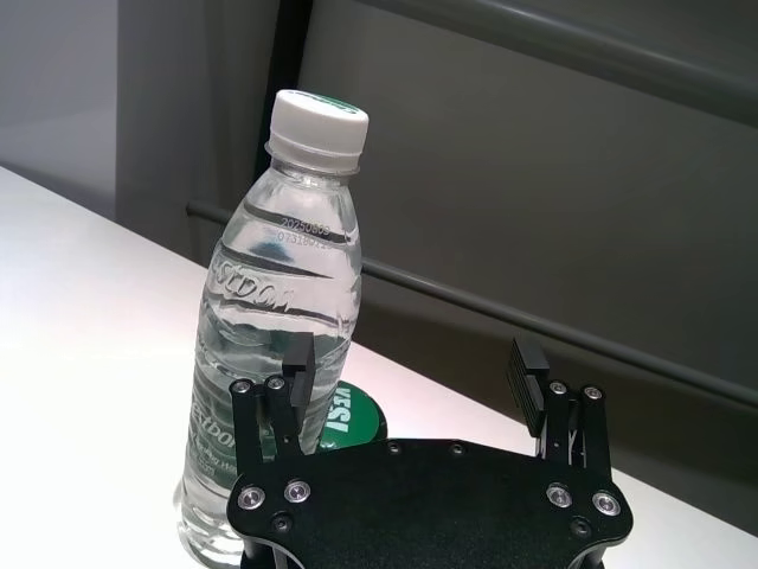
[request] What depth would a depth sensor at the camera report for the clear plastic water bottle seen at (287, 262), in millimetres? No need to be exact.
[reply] 159 millimeters.
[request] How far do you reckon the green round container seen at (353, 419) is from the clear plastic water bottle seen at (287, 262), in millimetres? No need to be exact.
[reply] 174 millimeters.
